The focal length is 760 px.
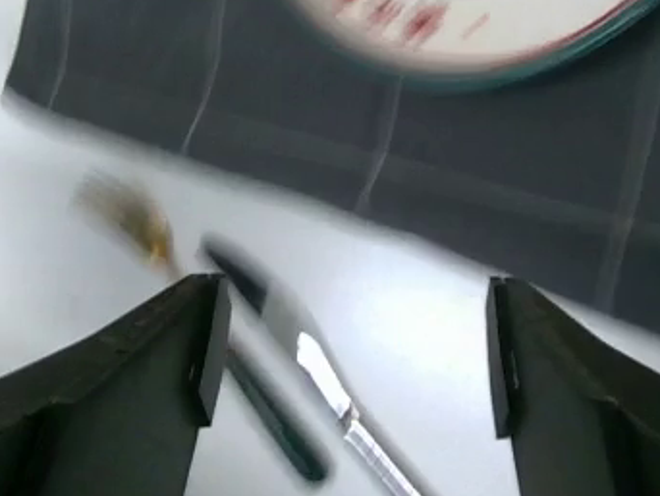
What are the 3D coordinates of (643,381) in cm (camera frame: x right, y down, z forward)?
(3.8, 1.6, 9.1)

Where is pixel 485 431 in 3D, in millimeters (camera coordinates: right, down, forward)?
(65, 76, 317)

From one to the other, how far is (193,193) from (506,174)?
0.164 meters

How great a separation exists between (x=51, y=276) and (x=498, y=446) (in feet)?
0.898

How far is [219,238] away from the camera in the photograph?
1.227ft

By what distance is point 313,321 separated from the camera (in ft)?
1.158

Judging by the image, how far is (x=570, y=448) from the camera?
8.7cm

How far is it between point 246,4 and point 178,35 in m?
0.042

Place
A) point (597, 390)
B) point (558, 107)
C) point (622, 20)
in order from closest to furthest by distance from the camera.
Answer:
point (597, 390) < point (622, 20) < point (558, 107)

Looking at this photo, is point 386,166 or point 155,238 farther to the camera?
point 155,238

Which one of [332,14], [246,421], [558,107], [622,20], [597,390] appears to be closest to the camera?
[597,390]

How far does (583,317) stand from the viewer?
0.930 feet

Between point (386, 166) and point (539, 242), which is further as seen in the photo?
point (386, 166)

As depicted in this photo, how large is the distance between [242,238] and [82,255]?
115mm

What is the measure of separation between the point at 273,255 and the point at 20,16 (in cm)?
20.5

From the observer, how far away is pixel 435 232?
0.296 meters

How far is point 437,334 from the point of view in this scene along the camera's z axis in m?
0.320

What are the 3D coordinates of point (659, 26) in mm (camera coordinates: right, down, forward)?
(112, -75, 245)

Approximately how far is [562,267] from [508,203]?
0.101ft

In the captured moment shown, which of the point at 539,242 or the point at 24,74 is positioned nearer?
the point at 539,242

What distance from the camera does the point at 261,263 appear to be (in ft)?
1.191

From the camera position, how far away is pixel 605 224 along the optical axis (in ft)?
0.866

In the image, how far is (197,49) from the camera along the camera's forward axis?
1.154ft
